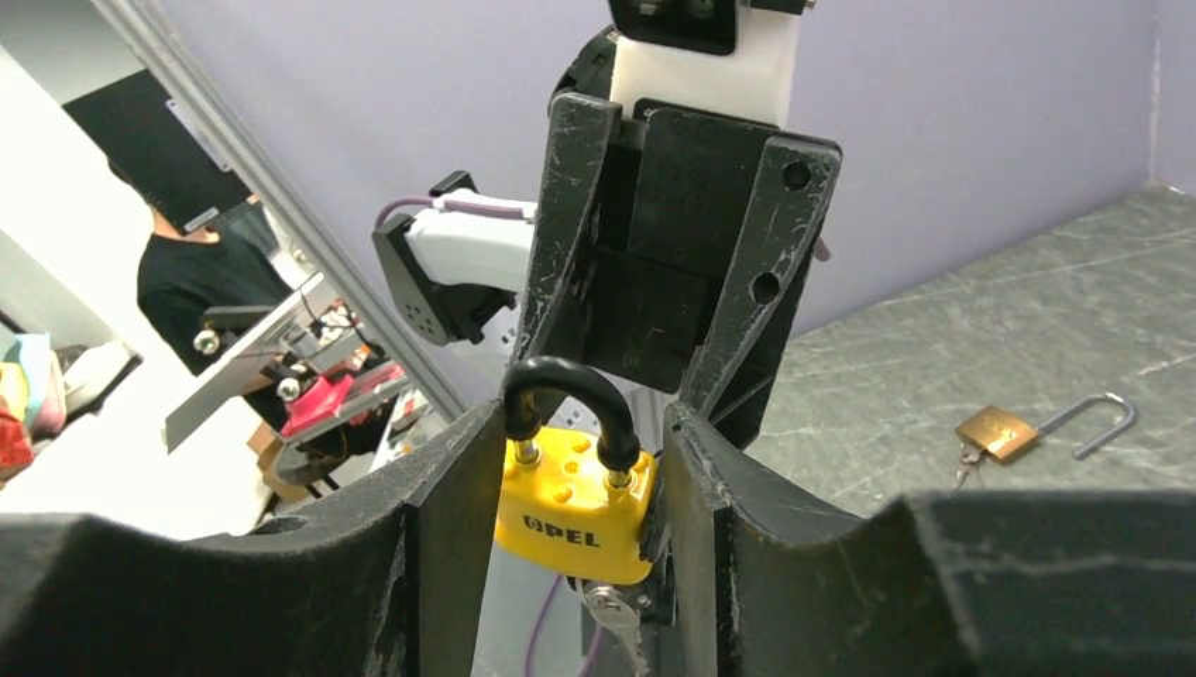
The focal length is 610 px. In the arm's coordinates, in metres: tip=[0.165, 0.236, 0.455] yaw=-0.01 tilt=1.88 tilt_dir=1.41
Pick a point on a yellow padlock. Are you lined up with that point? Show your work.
Yellow padlock: at (570, 518)
Where the gripper would land if lowered vertically: (606, 445)
Offset right in the picture ≈ -0.017 m
Offset up in the picture ≈ -0.006 m
Picture right, in the arm's axes = (cos(yaw), sin(yaw)) = (cos(-0.01), sin(-0.01)) = (1.000, -0.010)
Picture up, in the arm's axes = (-sin(yaw), cos(yaw)) = (0.010, 1.000)
Move = offset right · picture right + offset up · picture up = -0.017 · (1.000, -0.010) + (-0.006) · (0.010, 1.000) = (-0.017, -0.006) m
Target = tip + move = (0.165, 0.236) + (-0.017, -0.006) = (0.148, 0.230) m
Length of the move = √((-0.017)² + (-0.006)²) = 0.018 m
Lined up (within 0.02 m)? 0.018 < 0.02, so yes
